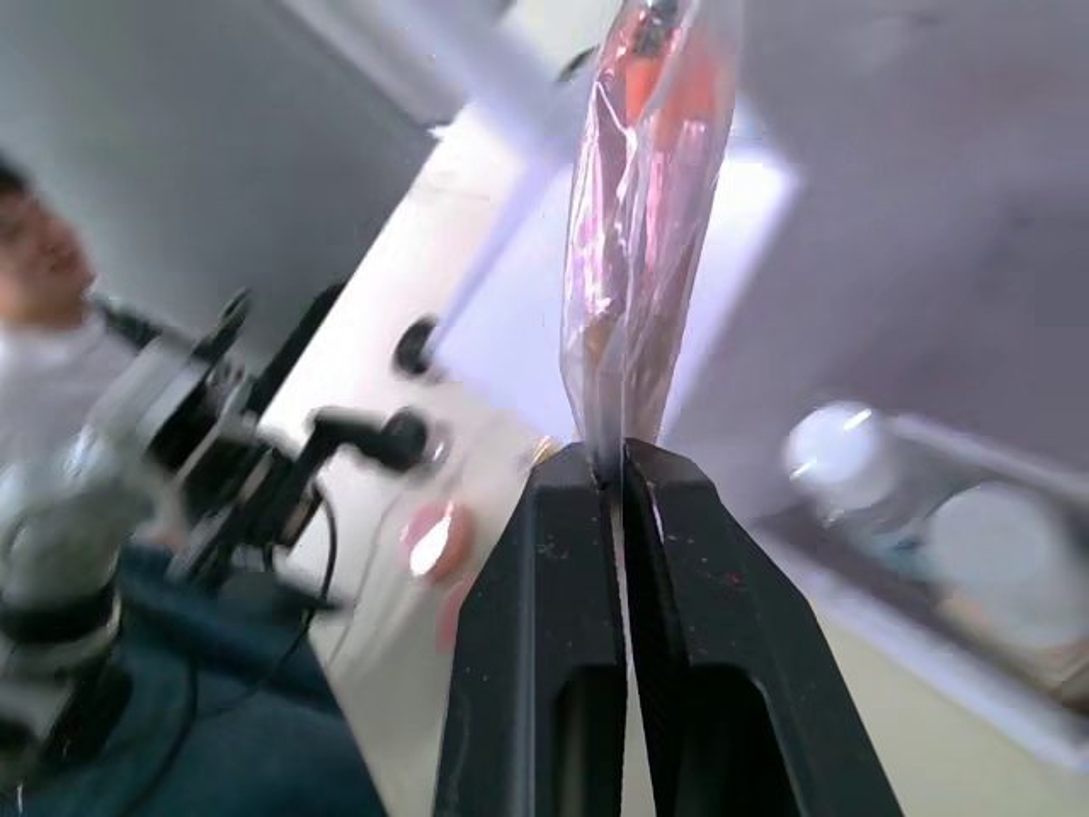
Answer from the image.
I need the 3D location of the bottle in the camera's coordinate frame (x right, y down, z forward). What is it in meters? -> (0.085, 0.025, 0.173)
